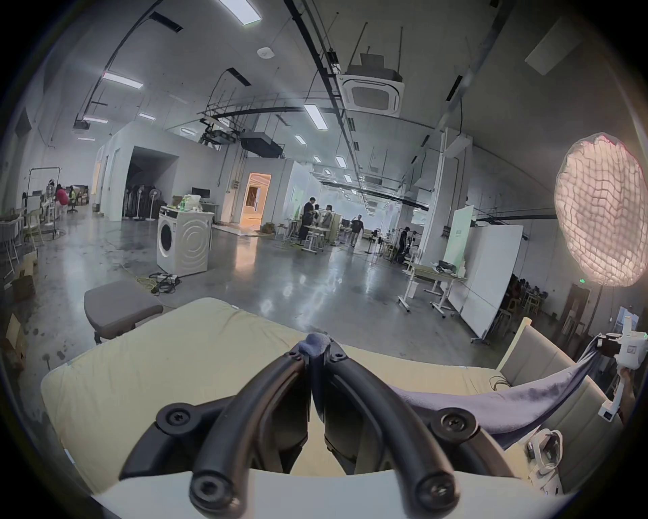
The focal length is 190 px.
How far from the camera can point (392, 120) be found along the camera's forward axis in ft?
16.37

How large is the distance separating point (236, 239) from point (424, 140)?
6997 mm

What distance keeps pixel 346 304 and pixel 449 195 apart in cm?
490.2

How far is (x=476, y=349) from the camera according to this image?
1856mm

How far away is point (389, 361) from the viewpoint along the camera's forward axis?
85.9 cm

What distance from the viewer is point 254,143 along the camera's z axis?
18.164 feet

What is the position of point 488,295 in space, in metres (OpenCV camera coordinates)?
(2.534, 0.545, 2.214)

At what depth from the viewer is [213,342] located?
69.6cm

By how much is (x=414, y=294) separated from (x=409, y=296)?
435 mm

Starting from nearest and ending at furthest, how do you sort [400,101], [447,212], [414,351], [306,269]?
1. [414,351]
2. [400,101]
3. [306,269]
4. [447,212]

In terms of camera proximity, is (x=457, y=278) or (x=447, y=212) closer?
(x=457, y=278)

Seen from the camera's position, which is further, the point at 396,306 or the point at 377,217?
the point at 377,217

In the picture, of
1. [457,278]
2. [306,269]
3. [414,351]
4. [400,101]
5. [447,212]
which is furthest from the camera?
[447,212]

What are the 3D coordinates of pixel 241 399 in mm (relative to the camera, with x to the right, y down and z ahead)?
(-31, 52, 55)

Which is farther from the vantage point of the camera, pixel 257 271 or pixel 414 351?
pixel 257 271

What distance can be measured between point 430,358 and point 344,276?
2.55m

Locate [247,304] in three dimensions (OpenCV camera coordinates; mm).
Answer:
(-846, 486, 1988)

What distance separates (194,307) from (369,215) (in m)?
6.41

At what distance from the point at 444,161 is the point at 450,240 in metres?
2.90

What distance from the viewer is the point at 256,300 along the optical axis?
83.34 inches

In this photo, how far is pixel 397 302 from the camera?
3.11 metres

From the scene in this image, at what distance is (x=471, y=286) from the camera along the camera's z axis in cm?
283.8

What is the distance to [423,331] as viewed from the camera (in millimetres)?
2231
